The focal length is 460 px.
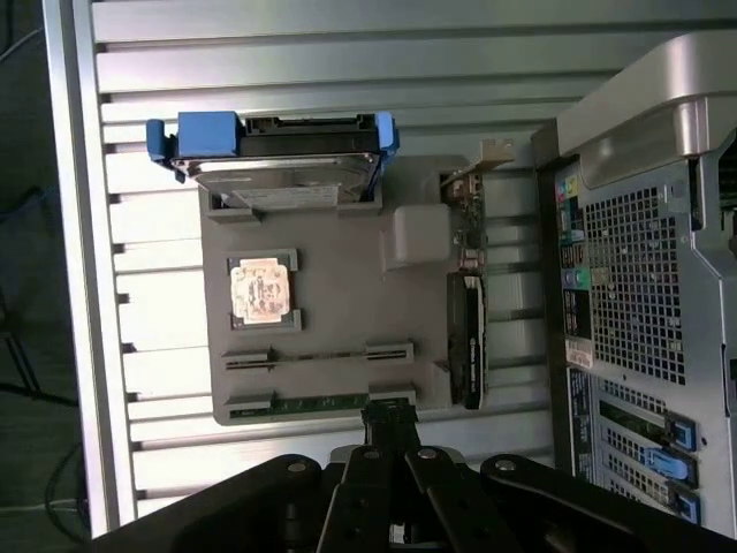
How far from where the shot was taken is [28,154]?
1.124 meters

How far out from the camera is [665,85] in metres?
0.224

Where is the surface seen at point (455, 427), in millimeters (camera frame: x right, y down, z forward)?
(74, 122, 380)

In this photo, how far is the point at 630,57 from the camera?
1.263 feet

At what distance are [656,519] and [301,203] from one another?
268mm

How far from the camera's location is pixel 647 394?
27.4 centimetres

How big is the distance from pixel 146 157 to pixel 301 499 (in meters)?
0.341

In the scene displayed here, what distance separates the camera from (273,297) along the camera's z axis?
1.136ft

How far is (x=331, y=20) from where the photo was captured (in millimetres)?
370

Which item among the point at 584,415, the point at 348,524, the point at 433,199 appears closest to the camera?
the point at 348,524

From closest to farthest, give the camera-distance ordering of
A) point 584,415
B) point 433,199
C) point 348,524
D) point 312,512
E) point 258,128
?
point 348,524, point 312,512, point 258,128, point 433,199, point 584,415

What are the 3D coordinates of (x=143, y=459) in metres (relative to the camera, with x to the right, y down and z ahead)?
(-0.181, 0.143, 0.363)

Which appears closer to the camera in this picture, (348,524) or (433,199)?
(348,524)

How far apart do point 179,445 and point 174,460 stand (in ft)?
0.041

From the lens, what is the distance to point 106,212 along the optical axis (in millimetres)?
357

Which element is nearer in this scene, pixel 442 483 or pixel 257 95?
pixel 442 483

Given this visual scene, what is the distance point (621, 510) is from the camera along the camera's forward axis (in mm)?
85

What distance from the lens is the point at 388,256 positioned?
0.352 metres

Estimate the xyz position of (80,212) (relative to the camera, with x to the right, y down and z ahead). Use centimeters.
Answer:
(-22.8, -5.5, 35.6)

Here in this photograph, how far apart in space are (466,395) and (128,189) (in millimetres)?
302

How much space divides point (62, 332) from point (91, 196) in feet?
3.188

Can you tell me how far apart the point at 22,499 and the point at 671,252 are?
4.970ft
